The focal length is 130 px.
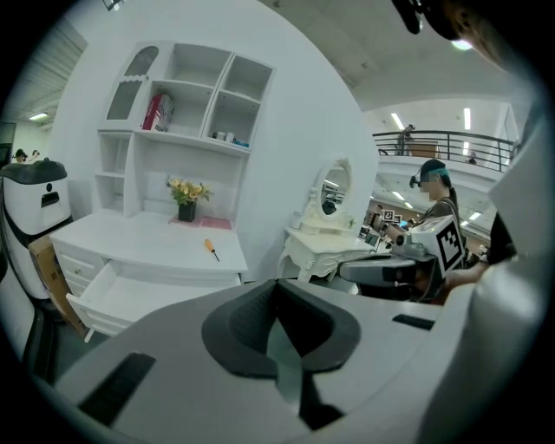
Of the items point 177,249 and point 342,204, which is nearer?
point 177,249

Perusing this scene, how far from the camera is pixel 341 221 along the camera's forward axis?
154.5cm

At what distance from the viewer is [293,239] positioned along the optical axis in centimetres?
116.5

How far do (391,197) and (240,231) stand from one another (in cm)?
625.0

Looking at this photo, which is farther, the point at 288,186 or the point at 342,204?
the point at 342,204

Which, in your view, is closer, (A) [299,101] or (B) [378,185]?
(A) [299,101]

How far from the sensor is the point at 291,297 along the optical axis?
8.4cm

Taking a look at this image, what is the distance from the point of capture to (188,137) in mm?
562

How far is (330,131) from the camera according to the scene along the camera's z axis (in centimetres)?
118.0

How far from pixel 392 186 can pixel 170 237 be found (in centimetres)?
646.3

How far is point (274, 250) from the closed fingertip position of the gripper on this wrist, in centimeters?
123.2

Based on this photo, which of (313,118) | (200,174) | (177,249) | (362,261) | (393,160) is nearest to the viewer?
(362,261)

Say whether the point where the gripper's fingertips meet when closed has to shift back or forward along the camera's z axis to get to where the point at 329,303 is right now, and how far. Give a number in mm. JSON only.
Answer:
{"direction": "back", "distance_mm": 45}

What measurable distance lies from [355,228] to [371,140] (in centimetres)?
137.4

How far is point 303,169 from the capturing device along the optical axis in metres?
1.18

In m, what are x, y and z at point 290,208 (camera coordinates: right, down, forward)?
(0.137, -0.097, 1.246)

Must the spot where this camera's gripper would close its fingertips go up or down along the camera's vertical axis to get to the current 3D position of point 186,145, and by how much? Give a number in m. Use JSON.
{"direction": "up", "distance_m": 0.562}

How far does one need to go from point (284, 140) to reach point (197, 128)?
2.248ft

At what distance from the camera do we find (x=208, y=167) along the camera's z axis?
85.9 centimetres

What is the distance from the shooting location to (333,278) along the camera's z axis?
1.85 metres

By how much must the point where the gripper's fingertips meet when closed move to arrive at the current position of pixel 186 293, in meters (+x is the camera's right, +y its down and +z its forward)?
(-0.375, 0.251, 0.314)

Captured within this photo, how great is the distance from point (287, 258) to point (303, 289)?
1256 mm

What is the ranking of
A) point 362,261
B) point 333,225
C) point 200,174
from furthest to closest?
point 333,225, point 200,174, point 362,261

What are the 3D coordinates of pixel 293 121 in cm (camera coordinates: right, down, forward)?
(14.9, -85.5, 99.5)

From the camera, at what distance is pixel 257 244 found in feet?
3.98

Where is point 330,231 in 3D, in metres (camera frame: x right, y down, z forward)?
(0.610, 0.141, 1.408)

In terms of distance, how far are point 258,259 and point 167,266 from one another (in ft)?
3.10
